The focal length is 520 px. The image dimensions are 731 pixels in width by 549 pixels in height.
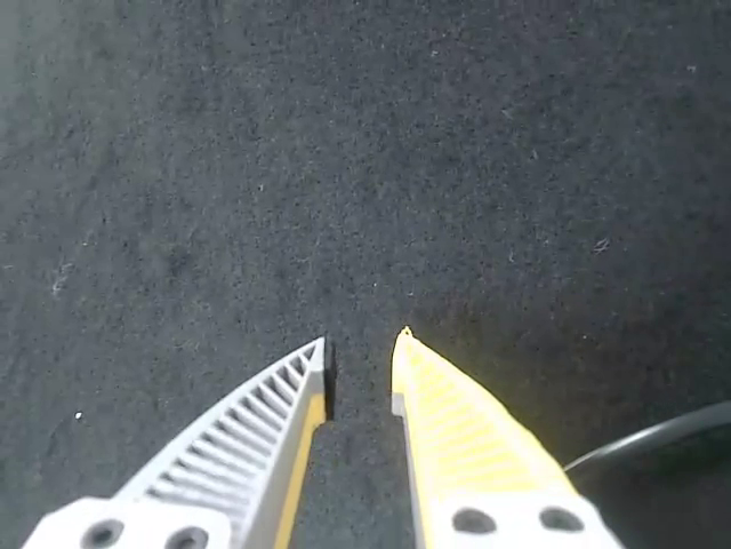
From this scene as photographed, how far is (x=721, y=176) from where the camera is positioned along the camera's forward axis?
0.141 meters

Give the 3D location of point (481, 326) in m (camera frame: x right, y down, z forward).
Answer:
(0.038, 0.017, 0.152)

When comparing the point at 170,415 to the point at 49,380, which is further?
the point at 49,380

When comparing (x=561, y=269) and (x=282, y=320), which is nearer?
(x=561, y=269)

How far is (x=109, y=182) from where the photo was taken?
213 mm

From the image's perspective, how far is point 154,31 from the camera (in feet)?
0.736

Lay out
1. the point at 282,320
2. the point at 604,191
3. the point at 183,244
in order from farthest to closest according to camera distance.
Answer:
1. the point at 183,244
2. the point at 282,320
3. the point at 604,191

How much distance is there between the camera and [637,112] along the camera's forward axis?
0.498 ft

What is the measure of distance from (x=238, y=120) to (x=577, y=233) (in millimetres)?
128

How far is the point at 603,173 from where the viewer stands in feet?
0.495

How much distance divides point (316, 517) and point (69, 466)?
0.098 metres

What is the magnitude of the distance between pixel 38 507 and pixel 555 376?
0.610 feet

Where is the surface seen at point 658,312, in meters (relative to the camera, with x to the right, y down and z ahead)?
(0.081, 0.012, 0.138)

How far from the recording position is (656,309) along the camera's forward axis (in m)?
0.139

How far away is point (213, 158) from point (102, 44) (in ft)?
0.295

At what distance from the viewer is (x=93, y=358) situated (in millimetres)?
196

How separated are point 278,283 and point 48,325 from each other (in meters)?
0.101

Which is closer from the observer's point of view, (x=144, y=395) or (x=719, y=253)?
(x=719, y=253)

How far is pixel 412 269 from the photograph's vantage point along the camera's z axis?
6.41 inches

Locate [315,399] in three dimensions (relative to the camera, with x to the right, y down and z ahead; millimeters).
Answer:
(-8, 28, 113)

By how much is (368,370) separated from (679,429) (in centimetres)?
8.3

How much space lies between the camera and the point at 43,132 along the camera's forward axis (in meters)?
0.232

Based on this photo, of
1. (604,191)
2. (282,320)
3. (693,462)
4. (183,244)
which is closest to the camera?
(693,462)
